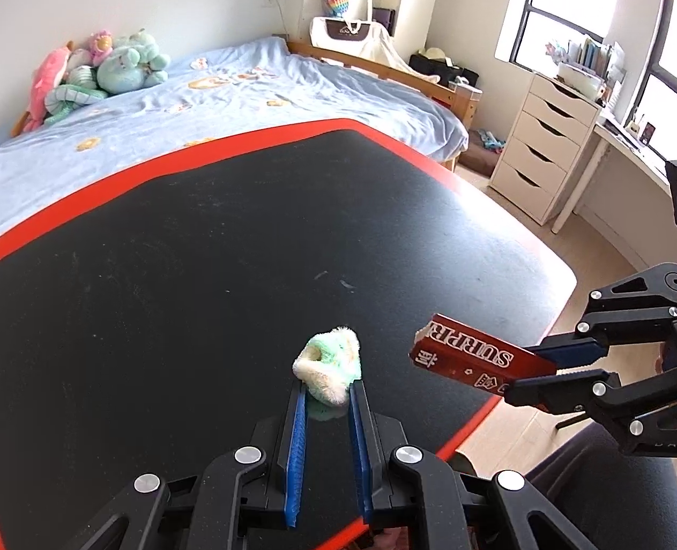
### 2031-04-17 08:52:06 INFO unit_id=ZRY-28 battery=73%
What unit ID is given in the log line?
The unit ID is ZRY-28.

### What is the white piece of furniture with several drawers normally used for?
Storing things

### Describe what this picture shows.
Two black robotic grippers work over a black table with a red edge, one at a small fluffy item and the other holding a red packet, in a bedroom with a bed, plush toys and a white chest of drawers.

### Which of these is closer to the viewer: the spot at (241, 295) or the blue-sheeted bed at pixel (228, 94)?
The spot at (241, 295).

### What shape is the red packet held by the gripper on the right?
A long rectangular box

